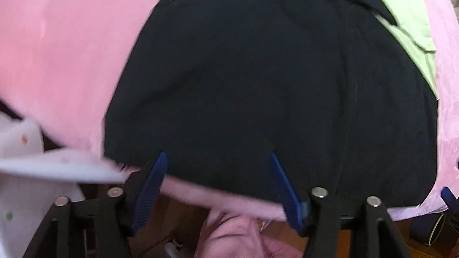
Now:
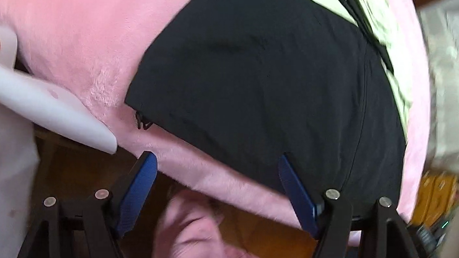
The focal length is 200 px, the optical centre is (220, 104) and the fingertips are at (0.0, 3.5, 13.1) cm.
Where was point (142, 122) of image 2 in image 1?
[126, 165]
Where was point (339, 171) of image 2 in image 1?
[332, 168]
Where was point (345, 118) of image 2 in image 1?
[329, 112]
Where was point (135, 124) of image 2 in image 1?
[120, 168]
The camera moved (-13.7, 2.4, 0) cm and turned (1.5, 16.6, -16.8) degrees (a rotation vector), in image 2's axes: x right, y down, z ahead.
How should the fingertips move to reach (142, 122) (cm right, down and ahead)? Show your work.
In image 1: (126, 165)
Lens distortion: too large to triangulate
Estimated depth ≈ 18.3 cm
Right of the camera ≈ -7.6 cm
Down from the camera ≈ 1.8 cm
Offset = (right, down, depth) − fingertips = (-7.6, 1.8, 18.3) − (0.0, 3.5, 13.1) = (-7.6, -1.7, 5.2) cm
Between the fingers? no
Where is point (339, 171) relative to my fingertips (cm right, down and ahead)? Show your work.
In image 1: (332, 168)
Lens distortion: too large to triangulate
Estimated depth ≈ 26.0 cm
Right of the camera ≈ 18.6 cm
Down from the camera ≈ 10.5 cm
Offset = (right, down, depth) − fingertips = (18.6, 10.5, 26.0) − (0.0, 3.5, 13.1) = (18.6, 7.0, 12.9) cm
Between the fingers? no
